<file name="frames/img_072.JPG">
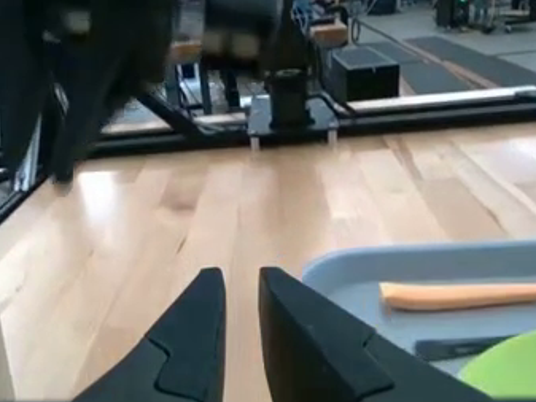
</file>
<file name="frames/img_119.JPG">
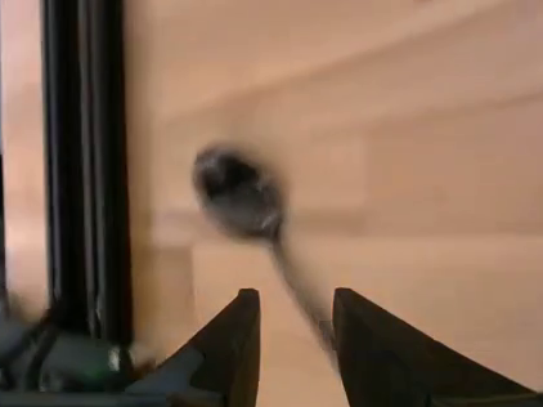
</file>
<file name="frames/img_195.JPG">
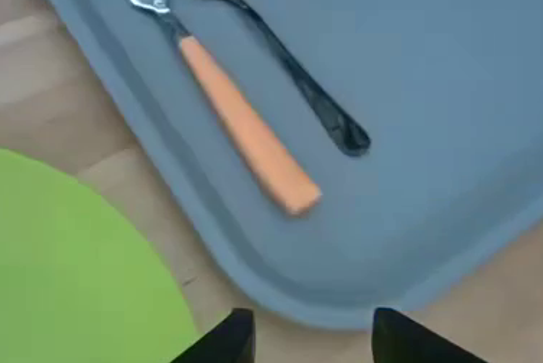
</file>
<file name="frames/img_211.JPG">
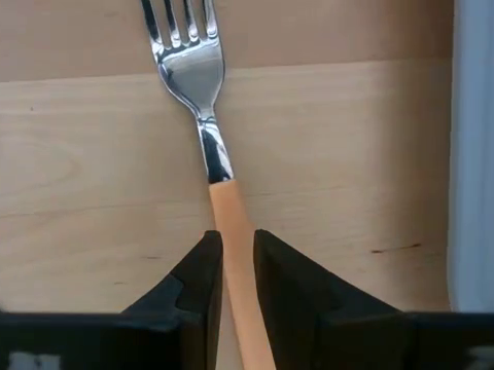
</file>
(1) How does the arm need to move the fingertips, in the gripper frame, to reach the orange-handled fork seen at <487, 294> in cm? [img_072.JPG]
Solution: 19.0 cm to the right, 13.0 cm down, 21.4 cm forward
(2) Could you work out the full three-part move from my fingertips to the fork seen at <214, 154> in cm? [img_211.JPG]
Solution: 0.5 cm to the left, 2.4 cm up, 2.6 cm forward
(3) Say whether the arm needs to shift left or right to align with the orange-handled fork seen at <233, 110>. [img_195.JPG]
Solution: Left
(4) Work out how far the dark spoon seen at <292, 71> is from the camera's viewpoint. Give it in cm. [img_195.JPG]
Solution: 26.3 cm
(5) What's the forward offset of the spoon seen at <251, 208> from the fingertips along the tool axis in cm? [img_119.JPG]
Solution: 12.7 cm
